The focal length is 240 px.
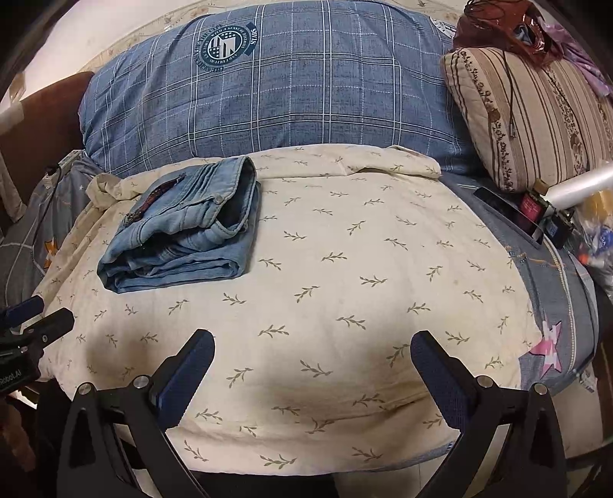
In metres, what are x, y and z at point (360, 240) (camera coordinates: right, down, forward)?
(0.055, -0.022, 0.256)

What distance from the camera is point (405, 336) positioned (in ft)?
0.605

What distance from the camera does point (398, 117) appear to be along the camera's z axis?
41.2cm

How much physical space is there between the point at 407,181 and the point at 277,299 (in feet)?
0.933

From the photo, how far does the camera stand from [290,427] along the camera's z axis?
14.5 centimetres

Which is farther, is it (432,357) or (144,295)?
(144,295)

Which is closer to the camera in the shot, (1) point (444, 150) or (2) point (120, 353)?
(2) point (120, 353)

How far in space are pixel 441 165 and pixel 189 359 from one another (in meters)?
0.574

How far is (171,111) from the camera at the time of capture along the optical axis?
40.3 centimetres

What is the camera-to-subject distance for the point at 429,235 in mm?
258

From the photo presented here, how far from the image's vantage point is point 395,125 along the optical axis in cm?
42.1

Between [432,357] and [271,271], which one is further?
[271,271]

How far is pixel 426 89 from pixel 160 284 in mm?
612

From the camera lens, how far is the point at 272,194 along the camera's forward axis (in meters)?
0.343

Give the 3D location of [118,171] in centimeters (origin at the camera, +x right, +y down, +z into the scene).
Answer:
(-52.6, -24.6, 45.2)

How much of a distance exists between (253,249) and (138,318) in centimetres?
15.9

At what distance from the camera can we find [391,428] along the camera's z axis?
140 mm

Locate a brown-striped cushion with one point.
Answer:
(536, 115)
